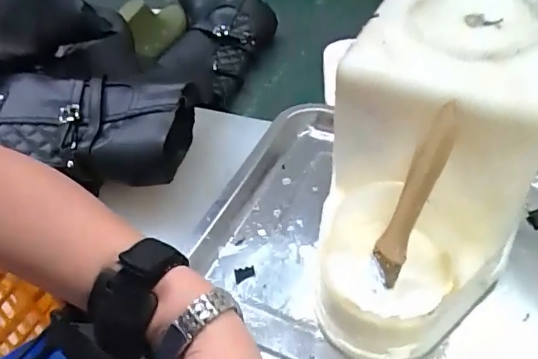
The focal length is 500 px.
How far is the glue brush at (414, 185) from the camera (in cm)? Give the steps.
Edges: (454, 103), (380, 275)
Physical span across the view ≈ 11.3 cm
Span in pixels = √((454 - 380)² + (275 - 103)²) = 187 px
Distance from the camera = focal length × physical span / span in pixels = 500 × 11.3 / 187 = 30.2 cm
